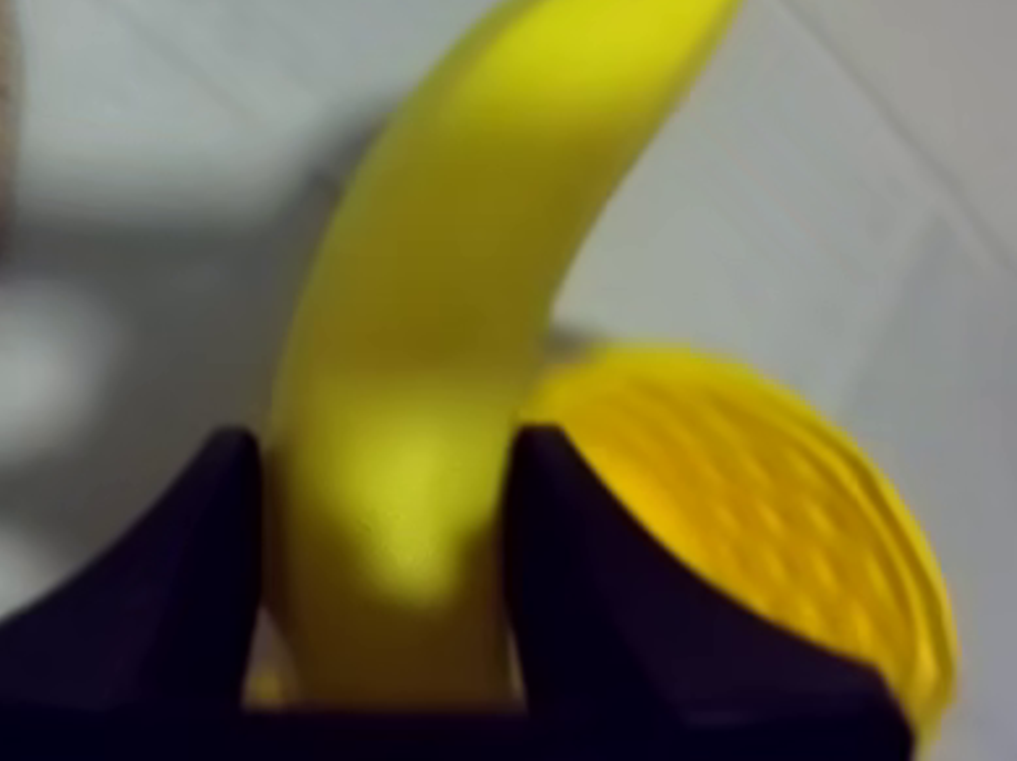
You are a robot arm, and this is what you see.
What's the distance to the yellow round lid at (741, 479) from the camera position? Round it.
roughly 0.31 m
